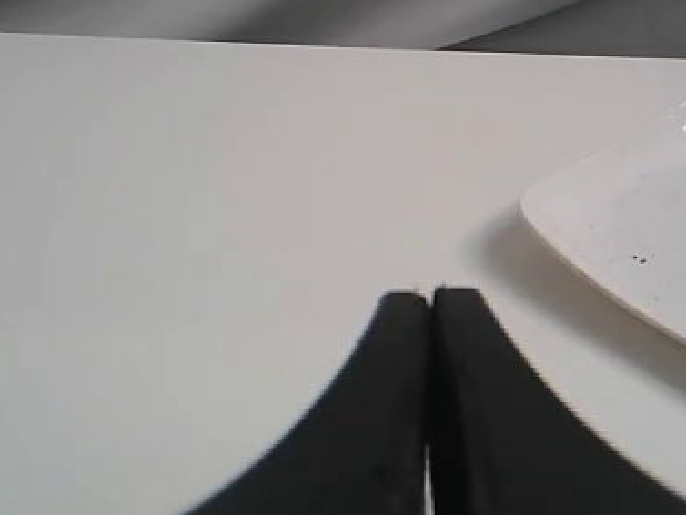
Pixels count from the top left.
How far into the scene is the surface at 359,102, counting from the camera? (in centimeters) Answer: It's 57.1 cm away.
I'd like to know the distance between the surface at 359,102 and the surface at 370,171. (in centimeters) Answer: My estimate is 8.6 cm.
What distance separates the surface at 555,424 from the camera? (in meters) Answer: Somewhere near 0.083 m.
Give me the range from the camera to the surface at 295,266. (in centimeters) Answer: 43.7 cm.
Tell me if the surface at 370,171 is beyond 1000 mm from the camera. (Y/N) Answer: N
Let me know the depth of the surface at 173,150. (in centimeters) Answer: Maybe 53.3 cm.
